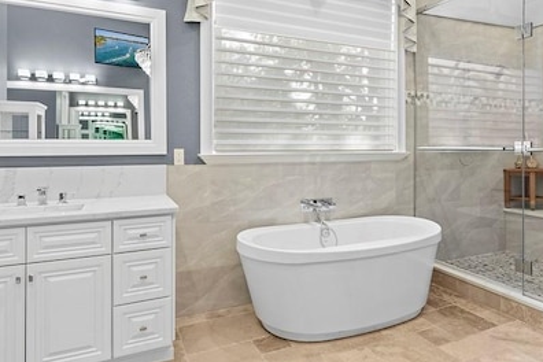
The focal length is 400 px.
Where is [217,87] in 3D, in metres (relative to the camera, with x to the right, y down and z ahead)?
(-0.36, -0.64, 2.73)

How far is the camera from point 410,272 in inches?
99.2

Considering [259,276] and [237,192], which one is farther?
[237,192]

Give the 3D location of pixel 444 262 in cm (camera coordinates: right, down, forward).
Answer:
(145, 68, 329)

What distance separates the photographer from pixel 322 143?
3.07 metres

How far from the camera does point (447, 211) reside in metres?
3.46

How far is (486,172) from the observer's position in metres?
3.42

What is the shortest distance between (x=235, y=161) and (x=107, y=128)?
0.81 metres

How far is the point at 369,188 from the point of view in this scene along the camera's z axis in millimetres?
3251

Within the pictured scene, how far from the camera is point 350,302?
2.38 metres

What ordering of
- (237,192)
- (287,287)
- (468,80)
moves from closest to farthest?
(287,287) → (237,192) → (468,80)

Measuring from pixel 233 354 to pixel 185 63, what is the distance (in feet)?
5.88

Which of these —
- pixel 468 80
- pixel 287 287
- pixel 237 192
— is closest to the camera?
pixel 287 287

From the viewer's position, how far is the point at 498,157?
3310mm

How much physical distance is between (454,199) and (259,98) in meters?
1.98

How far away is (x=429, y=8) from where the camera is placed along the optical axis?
129 inches

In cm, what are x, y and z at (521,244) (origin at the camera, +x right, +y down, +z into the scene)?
(204, 52, 315)

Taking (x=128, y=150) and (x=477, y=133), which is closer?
(x=128, y=150)

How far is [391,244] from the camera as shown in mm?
2413

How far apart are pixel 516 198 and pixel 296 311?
89.9 inches

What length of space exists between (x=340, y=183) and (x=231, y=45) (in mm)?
1317

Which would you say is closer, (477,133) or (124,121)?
(124,121)

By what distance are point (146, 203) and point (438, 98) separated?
258cm
